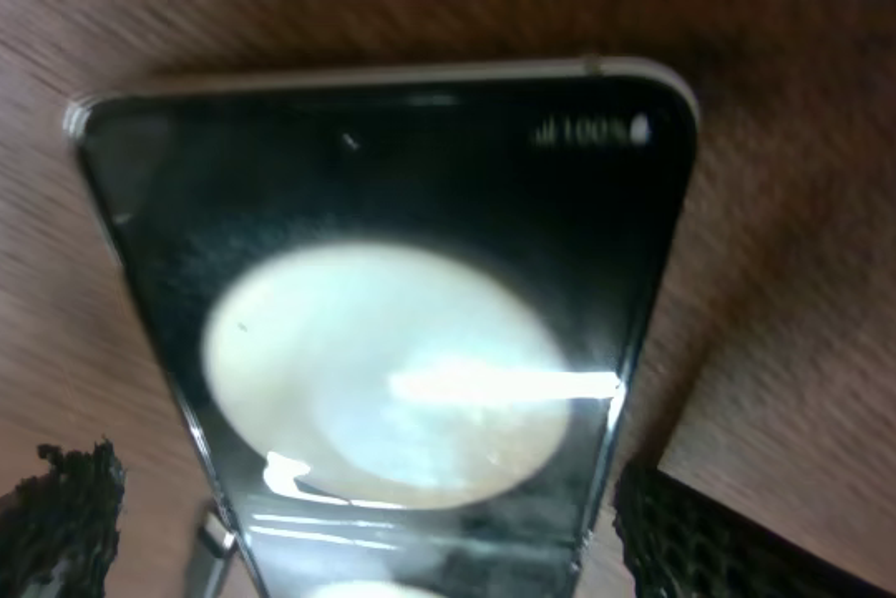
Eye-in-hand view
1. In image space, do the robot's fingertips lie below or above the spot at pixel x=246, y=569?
above
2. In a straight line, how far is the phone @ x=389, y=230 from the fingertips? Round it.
about 0.05 metres
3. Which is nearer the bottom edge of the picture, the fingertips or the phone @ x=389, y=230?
the fingertips
